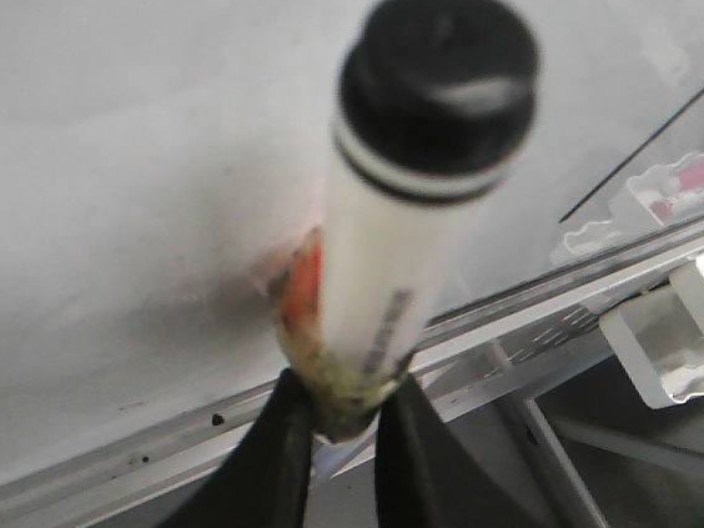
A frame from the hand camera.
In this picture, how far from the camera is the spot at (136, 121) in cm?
6.2 cm

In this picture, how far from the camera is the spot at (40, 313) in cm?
8.7 cm

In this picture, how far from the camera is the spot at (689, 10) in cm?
9.3 cm

